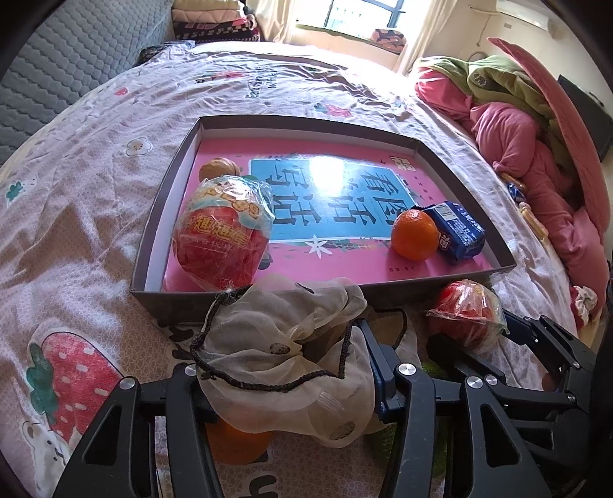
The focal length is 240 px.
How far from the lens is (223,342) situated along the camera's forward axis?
0.269 feet

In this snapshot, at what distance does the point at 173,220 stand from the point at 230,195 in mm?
74

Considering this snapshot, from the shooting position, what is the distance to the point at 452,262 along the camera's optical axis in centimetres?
17.2

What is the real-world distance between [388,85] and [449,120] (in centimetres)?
25.8

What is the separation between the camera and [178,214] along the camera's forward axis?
0.545 feet

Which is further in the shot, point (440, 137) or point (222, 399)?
point (440, 137)

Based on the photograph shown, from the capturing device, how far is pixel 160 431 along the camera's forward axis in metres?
0.081

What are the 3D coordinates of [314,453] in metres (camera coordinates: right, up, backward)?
(0.006, -0.103, -0.097)

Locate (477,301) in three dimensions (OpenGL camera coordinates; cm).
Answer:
(10.3, -2.3, -11.0)

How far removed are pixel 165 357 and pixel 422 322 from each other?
163mm

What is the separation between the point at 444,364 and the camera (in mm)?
110

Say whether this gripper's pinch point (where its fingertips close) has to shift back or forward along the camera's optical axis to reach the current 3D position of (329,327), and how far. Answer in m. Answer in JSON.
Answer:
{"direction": "back", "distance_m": 0.037}

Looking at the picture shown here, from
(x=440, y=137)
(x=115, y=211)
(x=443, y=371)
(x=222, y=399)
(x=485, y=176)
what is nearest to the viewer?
(x=222, y=399)

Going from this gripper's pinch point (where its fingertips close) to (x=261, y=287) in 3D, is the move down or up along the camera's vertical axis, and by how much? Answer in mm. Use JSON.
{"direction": "up", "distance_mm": 25}

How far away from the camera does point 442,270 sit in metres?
0.175

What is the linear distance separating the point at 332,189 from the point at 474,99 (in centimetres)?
88.9

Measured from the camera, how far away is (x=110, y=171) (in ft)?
0.560

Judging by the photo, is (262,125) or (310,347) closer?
(310,347)

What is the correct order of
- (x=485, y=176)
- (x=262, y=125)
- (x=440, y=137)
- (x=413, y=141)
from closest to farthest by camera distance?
(x=262, y=125)
(x=413, y=141)
(x=485, y=176)
(x=440, y=137)

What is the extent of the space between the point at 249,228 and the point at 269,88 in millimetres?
406

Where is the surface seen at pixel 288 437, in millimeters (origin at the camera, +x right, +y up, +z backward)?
(-8, -92, -100)

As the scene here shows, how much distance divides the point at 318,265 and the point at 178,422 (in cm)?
12.6

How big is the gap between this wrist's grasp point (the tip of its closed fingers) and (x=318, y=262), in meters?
0.046

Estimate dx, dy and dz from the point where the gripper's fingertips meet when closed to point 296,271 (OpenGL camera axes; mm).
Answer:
(-4, 30, -22)

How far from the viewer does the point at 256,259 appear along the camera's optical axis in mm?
124

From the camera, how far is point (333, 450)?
0.099 m

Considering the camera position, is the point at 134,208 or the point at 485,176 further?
the point at 485,176
